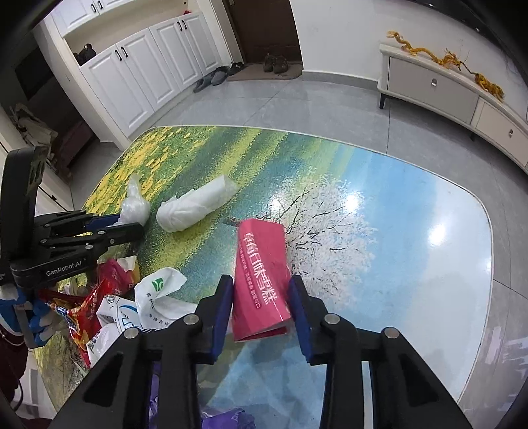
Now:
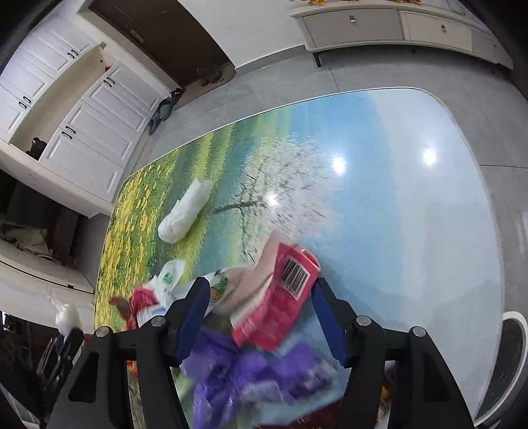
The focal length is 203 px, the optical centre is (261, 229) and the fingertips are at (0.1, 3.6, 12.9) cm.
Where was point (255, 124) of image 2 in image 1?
[309, 147]
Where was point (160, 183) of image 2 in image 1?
[181, 153]
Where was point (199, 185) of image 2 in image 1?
[222, 186]
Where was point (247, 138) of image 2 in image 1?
[294, 158]
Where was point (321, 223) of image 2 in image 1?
[333, 297]
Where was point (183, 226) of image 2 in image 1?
[186, 221]
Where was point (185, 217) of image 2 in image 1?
[192, 213]
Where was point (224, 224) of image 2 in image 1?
[230, 242]
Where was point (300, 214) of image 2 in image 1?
[316, 277]
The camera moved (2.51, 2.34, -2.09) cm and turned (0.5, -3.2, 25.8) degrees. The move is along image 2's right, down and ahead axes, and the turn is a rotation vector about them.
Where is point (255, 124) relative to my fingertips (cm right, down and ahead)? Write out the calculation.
Match in image 1: (309, 147)
Lens distortion: small
Corrected for the turn = (309, 147) rotated by (-0.5, 3.2, -25.8) degrees = (280, 133)
Parallax in x = 280 - 255 = 25 px
Pixels from centre = 280 - 261 = 19 px
Depth = (focal length * move right - pixels from centre * move ahead) / parallax = (203 * 2.51 - 19 * (-2.09)) / 25 = (509.53 - (-39.71)) / 25 = 549.24 / 25 = 22.0 cm
Right of the camera ≈ -0.7 cm
Down from the camera ≈ -12.6 cm
Offset = (right, down, depth) - fingertips = (-0.7, -12.6, 22.0) - (0.1, 3.6, 12.9) = (-0.8, -16.2, 9.1) cm
Would closing now pinch that exact spot? no
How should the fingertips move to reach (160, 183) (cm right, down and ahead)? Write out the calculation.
Match in image 1: (181, 153)
Lens distortion: too large to triangulate
Depth ≈ 27.4 cm
Right of the camera ≈ -15.3 cm
Down from the camera ≈ -6.9 cm
Offset = (right, down, depth) - fingertips = (-15.3, -6.9, 27.4) - (0.1, 3.6, 12.9) = (-15.4, -10.5, 14.5) cm
Would closing now pinch that exact spot? no
